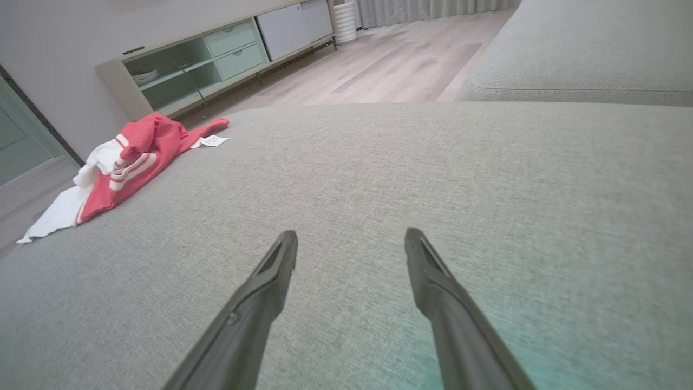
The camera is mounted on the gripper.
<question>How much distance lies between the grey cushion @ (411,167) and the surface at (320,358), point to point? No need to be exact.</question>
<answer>That's roughly 15 cm.</answer>
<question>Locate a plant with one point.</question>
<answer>I can't find the plant in this picture.</answer>
